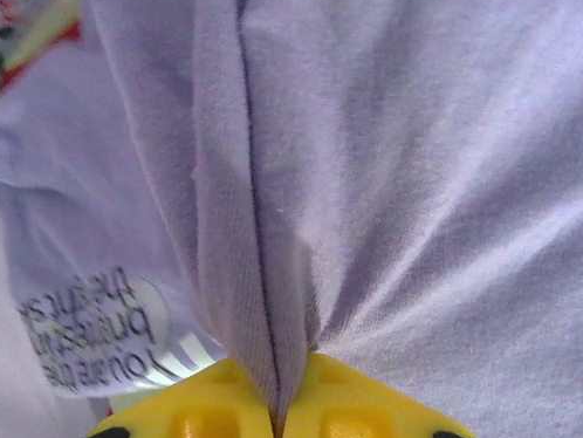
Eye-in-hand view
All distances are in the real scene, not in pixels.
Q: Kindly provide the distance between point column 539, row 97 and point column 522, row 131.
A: 0.008 m.
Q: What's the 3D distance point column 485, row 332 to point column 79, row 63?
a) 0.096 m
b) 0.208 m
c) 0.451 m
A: b)
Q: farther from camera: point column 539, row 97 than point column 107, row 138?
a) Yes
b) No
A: b)
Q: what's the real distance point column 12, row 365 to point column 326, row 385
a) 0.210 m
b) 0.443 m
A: b)
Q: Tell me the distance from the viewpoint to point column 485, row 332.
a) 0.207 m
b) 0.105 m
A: b)
